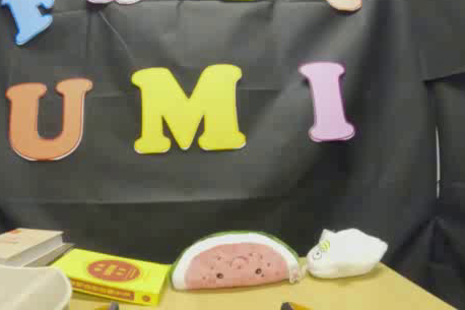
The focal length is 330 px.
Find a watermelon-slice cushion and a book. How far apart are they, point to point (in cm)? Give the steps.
Watermelon-slice cushion: pixel (237, 262), depth ≈ 69.9 cm
Book: pixel (17, 246), depth ≈ 68.2 cm
Difference in the image plane ≈ 53.5 cm
Depth difference = 69.9 - 68.2 = 1.7 cm
Straight-line distance = √(difference in the image plane² + depth difference²) = √(53.5² + 1.7²) = 53.5 cm
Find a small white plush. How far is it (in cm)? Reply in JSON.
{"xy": [346, 253], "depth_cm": 68.3}
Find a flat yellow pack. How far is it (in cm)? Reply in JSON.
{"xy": [112, 275], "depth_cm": 67.2}
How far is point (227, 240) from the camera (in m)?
0.733
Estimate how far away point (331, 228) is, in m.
1.047
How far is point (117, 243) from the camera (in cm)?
101.6
